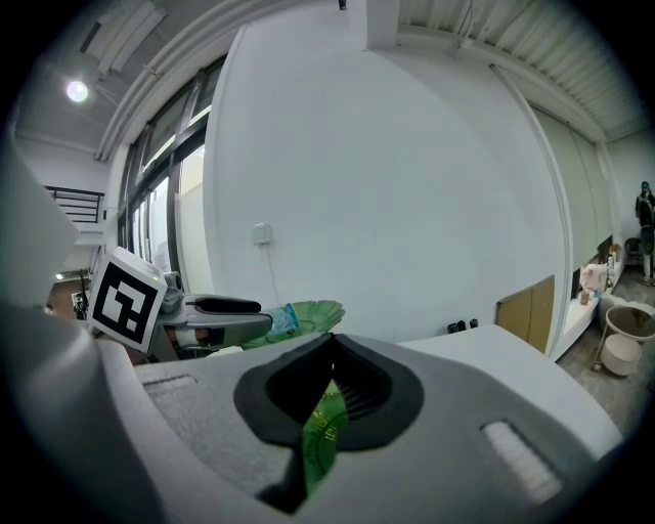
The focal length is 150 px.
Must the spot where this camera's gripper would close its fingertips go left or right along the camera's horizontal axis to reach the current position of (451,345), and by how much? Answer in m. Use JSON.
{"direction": "right", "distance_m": 0.381}

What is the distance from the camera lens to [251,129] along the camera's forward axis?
662 mm

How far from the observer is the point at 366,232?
60.9 centimetres

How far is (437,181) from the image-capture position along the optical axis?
21.57 inches

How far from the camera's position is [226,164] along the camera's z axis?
69.5 cm

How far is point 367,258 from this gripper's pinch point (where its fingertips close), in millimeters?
534

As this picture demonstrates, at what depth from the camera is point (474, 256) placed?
53.9 cm

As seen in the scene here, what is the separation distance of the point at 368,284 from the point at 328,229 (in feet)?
0.920

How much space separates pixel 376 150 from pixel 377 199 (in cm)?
22.6

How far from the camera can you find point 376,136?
575 millimetres

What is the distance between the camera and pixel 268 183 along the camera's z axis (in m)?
0.664

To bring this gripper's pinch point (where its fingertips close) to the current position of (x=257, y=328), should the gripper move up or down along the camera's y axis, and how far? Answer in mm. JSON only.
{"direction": "down", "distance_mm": 27}

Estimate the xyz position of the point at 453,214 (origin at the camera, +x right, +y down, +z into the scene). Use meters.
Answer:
(0.525, -0.187, 0.546)

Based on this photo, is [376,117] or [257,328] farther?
[376,117]

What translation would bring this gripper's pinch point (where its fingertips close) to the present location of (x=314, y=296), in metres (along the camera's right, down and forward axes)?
(-0.063, 0.112, 0.552)

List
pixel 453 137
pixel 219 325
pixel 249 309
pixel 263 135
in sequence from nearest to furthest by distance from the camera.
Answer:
pixel 219 325 → pixel 249 309 → pixel 453 137 → pixel 263 135

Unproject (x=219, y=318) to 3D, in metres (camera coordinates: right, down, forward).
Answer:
(-0.111, 0.060, 0.129)

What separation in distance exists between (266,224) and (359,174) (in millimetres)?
464

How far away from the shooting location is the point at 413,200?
0.571 meters

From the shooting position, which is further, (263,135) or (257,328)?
(263,135)

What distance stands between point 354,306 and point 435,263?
385mm

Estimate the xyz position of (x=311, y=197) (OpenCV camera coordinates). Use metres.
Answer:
(-0.082, -0.264, 0.636)

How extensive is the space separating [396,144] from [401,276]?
0.579 metres

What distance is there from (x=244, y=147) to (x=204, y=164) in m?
0.303

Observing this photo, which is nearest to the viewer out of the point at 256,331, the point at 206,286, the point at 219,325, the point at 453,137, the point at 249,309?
the point at 219,325

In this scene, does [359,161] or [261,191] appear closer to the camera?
[359,161]

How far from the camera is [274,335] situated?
19.0cm
